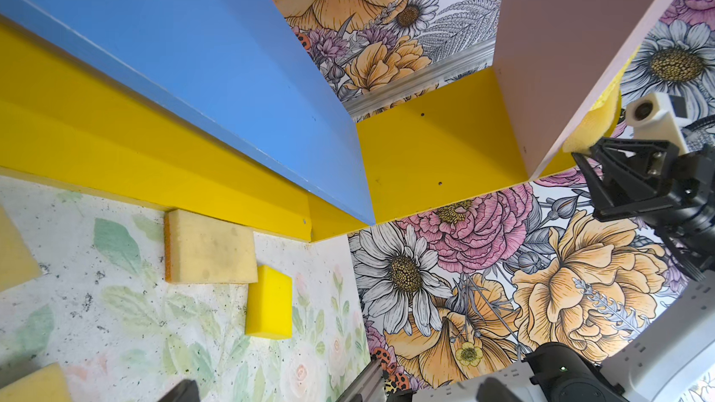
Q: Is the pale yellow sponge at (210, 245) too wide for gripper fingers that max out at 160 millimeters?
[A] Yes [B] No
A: B
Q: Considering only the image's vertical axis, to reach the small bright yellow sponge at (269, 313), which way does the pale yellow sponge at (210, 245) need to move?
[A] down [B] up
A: A
